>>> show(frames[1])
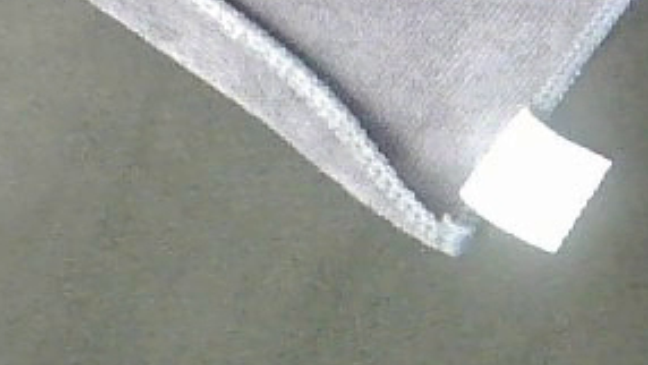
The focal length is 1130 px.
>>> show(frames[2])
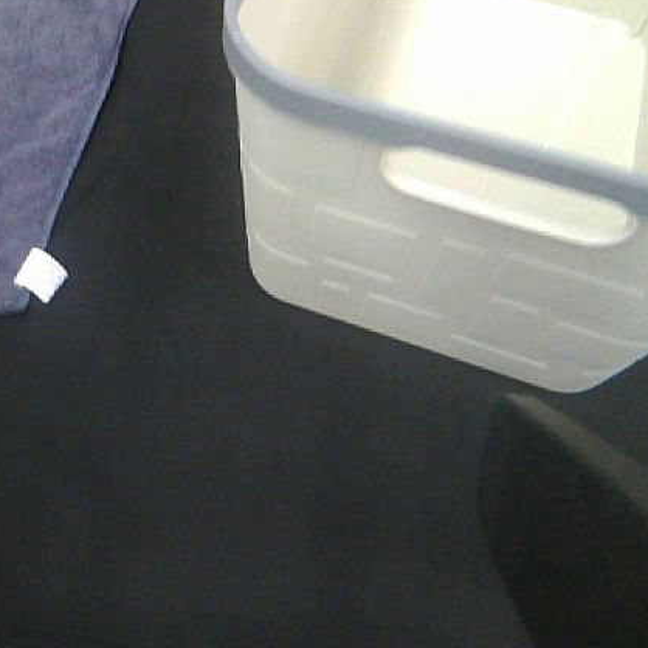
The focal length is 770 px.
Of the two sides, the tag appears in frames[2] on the left.
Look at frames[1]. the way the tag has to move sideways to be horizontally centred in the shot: left.
